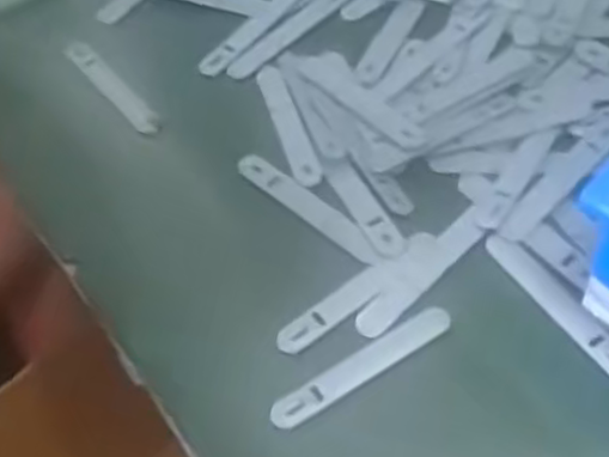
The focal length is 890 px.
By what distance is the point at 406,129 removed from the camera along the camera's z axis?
1.537 feet

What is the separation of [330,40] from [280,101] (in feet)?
0.178

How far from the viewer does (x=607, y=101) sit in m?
0.470

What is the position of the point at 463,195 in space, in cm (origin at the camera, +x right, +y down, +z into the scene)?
(8.1, -1.7, 44.9)

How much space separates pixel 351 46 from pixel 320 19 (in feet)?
0.103

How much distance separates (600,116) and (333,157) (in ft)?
0.470

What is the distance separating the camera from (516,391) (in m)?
0.399

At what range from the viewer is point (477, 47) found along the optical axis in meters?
0.502

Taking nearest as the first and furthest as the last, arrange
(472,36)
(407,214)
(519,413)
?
(519,413)
(407,214)
(472,36)

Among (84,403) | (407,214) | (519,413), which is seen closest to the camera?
(519,413)

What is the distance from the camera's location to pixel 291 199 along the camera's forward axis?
1.504 ft

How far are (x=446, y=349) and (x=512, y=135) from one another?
127mm

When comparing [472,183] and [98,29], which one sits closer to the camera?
[472,183]

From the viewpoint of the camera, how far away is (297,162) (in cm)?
47.0

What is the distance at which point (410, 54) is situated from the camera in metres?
0.506

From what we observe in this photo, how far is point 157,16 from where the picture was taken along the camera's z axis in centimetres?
54.9

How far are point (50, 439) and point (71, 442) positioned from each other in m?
0.018

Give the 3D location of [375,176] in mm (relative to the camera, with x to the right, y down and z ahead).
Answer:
(37, -27, 459)

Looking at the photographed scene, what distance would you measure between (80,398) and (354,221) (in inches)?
14.05

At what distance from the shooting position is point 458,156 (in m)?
0.463

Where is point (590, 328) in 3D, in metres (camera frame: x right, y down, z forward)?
(0.131, 0.046, 0.402)

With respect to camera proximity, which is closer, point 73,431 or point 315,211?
point 315,211

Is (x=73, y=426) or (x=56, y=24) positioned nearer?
(x=56, y=24)
